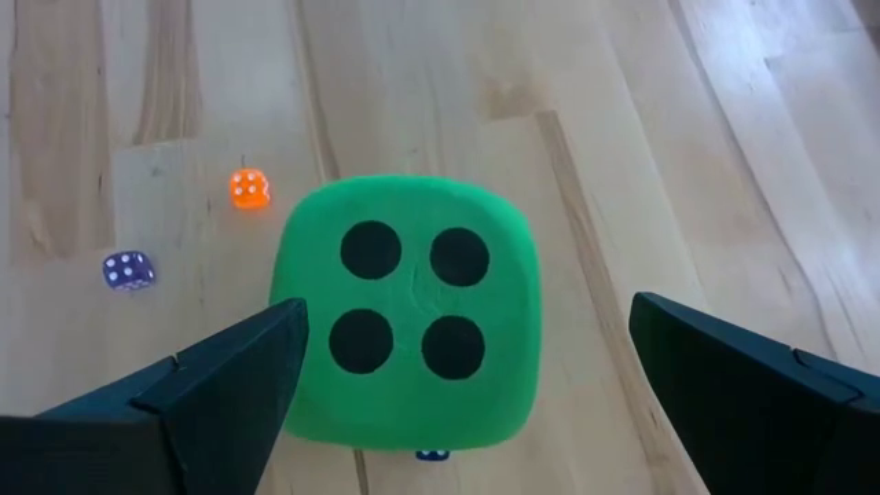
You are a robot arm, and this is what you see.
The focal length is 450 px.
Which side edge of the frame is the orange die at (249, 183) farthest from: right or left?
Right.

On a round trip from its current spot to the orange die at (249, 183) and back, does the gripper's outbound leg head left in the camera view?
Yes.

With equal real widths, which would appear wider in the image: the orange die at (249, 183) or the green die at (407, 260)?
The green die.

